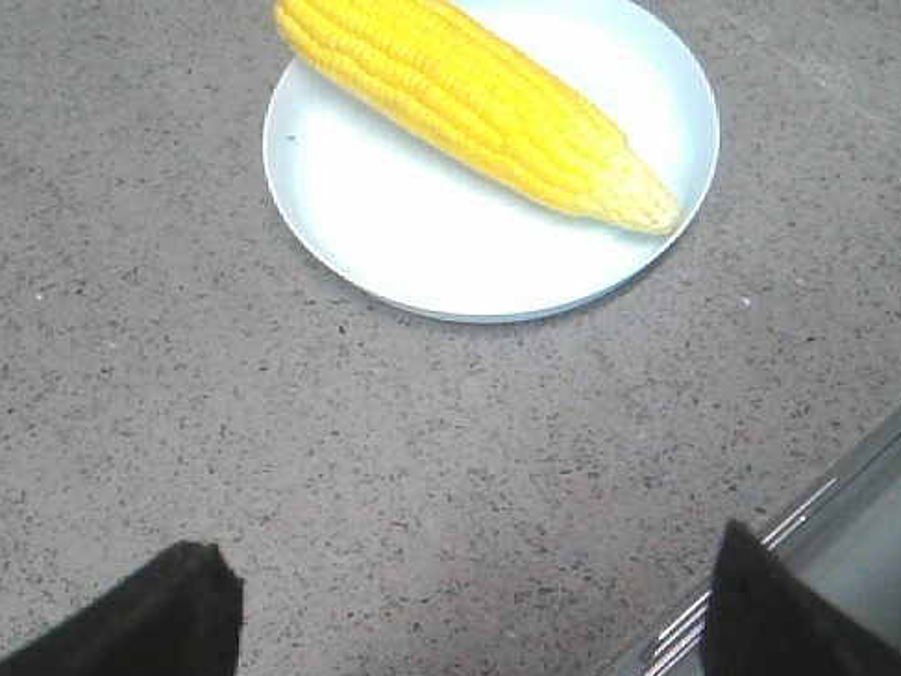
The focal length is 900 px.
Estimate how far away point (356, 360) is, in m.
0.34
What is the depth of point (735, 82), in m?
0.40
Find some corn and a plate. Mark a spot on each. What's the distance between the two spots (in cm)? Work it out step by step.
Corn: pixel (419, 60), depth ≈ 33.9 cm
Plate: pixel (419, 230), depth ≈ 36.4 cm
Gap in the image plane ≈ 5.9 cm
Depth gap = 36.4 - 33.9 = 2.5 cm
Distance = √(gap in the image plane² + depth gap²) = √(5.9² + 2.5²) = 6.4 cm
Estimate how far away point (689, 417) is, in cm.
32.7
